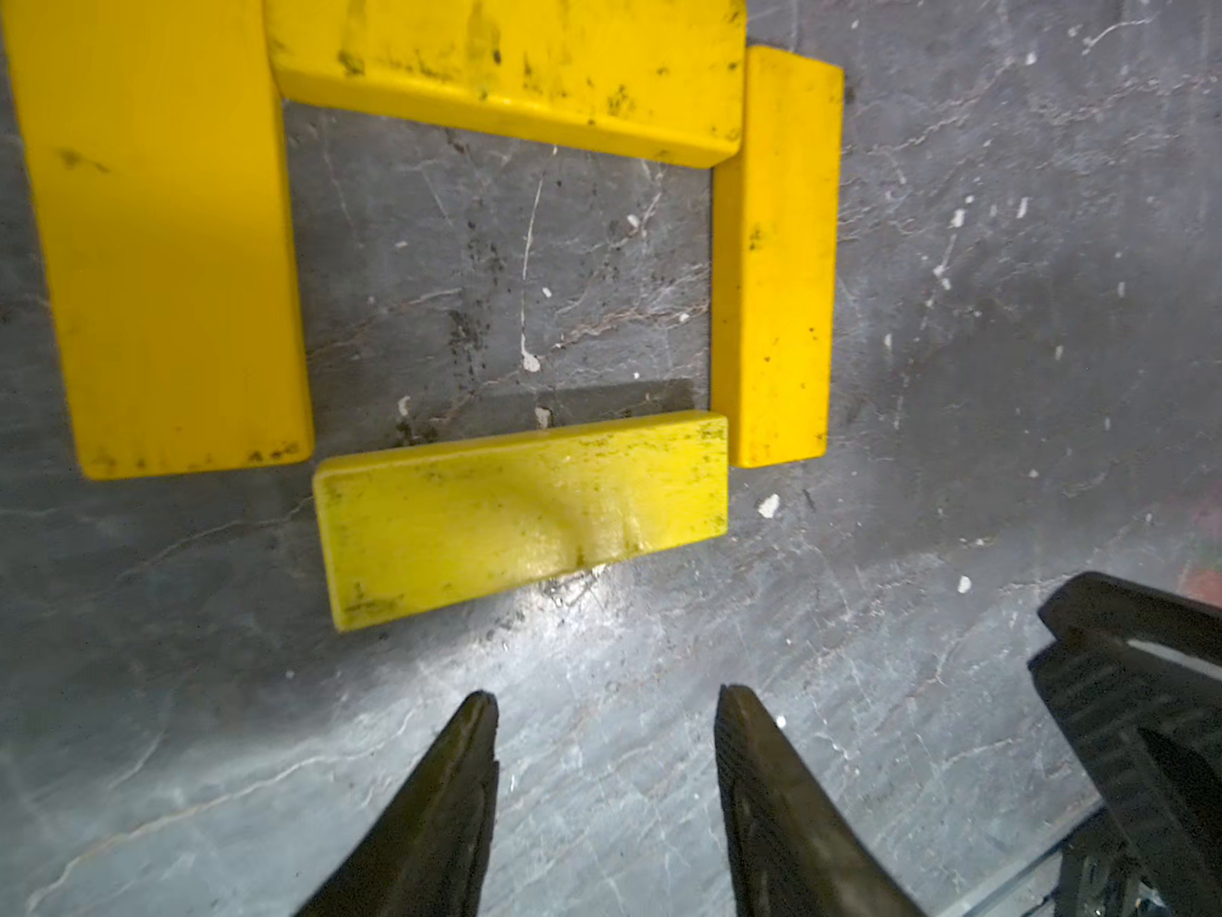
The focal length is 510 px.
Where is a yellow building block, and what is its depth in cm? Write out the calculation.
Pixel: (775, 189)
Edge pixels: (713, 255), (835, 261)
Size in pixels = √((835 − 713)² + (261 − 255)²) = 122 px
Real size ≈ 3.1 cm
Depth = focal length × real size ÷ size in pixels = 510 × 3.1 ÷ 122 = 13.0 cm
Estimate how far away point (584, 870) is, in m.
0.144
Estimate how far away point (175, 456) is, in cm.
7.9
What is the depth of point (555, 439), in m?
0.107
